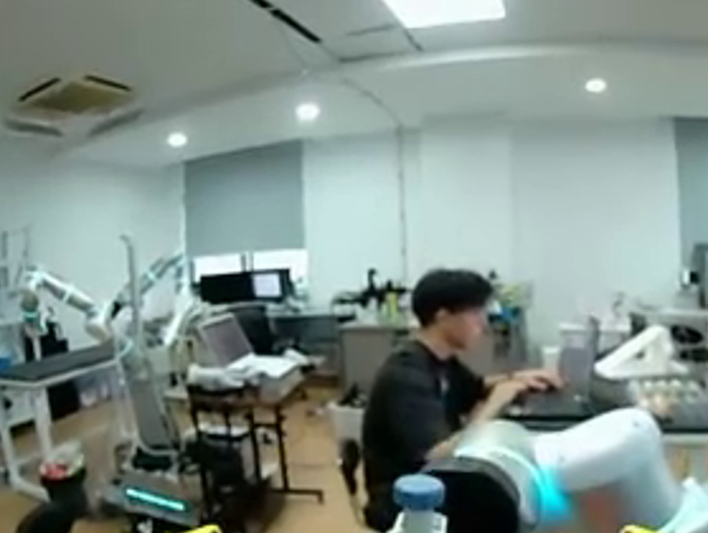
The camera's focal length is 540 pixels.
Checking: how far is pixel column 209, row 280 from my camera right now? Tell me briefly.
The z-distance from the camera to pixel column 209, row 280 is 580.9 cm.

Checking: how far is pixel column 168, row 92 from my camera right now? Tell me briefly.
The z-distance from the camera to pixel column 168, row 92 is 385.1 cm.

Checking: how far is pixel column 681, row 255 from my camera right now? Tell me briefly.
The z-distance from the camera to pixel column 681, row 255 is 433.6 cm.

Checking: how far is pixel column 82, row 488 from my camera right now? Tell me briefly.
The z-distance from the camera to pixel column 82, row 488 is 239.9 cm.

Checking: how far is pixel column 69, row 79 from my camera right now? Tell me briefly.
The z-distance from the camera to pixel column 69, row 79 is 316.3 cm.

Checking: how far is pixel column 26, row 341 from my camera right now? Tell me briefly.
The z-distance from the camera to pixel column 26, row 341 is 427.0 cm.

